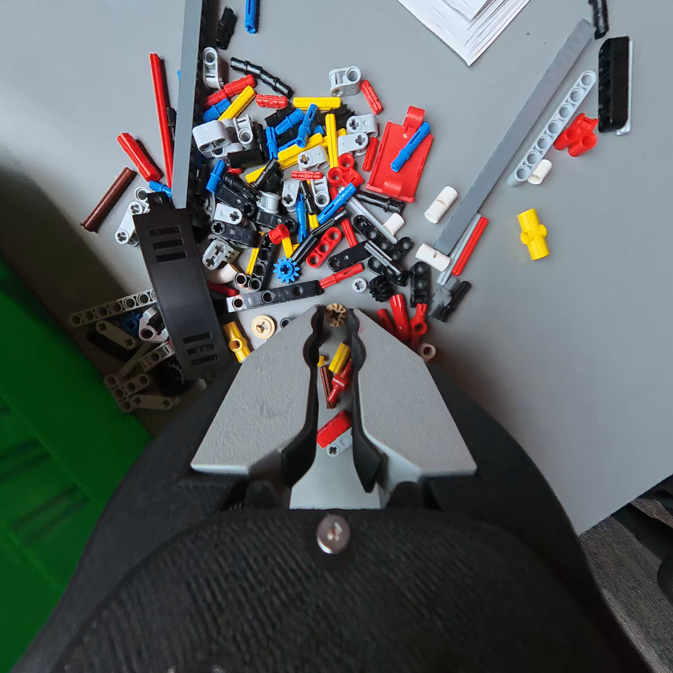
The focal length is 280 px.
Q: The black curved panel at column 178, row 280 is how far from the camera?
A: Approximately 135 mm.
Q: Guess how far the small tan gear at column 334, row 314 is from the lens.
A: Approximately 152 mm.
Q: I'd like the distance from the camera to point column 528, row 13.
A: Approximately 135 mm.
Q: Estimate the real-world distance between the black curved panel at column 178, row 280 and point column 231, row 144.
A: Approximately 72 mm.
